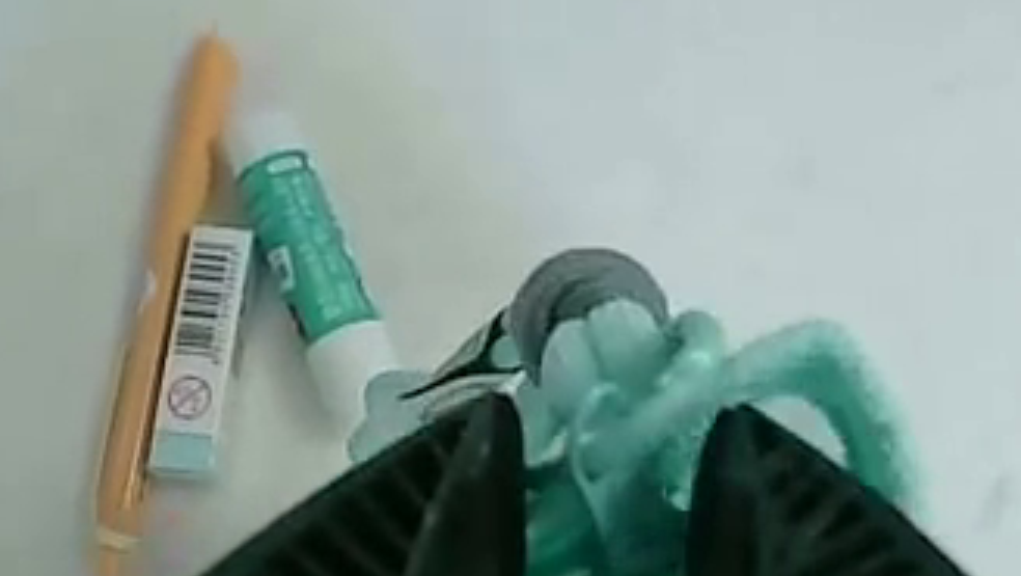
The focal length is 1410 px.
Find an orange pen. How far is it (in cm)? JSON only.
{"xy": [210, 73], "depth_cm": 36.2}
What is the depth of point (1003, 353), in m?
0.352
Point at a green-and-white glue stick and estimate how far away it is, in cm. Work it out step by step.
Position in the image: (287, 203)
Edges: (274, 277), (349, 246)
Size in the image = sqrt((349 - 274)^2 + (277 - 246)^2) = 81 px
True size ≈ 1.9 cm
Distance = focal length * true size / size in the image = 1410 * 1.9 / 81 = 33.1 cm
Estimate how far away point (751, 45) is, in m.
0.373
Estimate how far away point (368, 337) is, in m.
0.335
